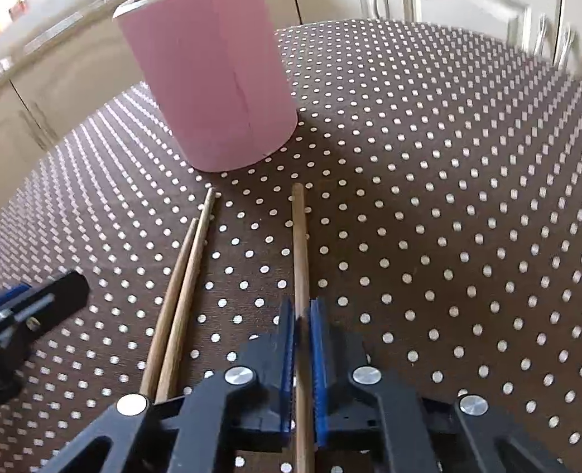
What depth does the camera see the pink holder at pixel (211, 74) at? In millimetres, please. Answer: 154
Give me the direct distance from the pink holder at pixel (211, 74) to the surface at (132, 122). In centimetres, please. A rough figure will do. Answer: 17
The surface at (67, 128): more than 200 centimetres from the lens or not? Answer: no
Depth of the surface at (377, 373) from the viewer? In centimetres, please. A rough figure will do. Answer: 8
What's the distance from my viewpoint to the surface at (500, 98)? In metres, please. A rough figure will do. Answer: 0.19
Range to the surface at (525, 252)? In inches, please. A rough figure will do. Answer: 5
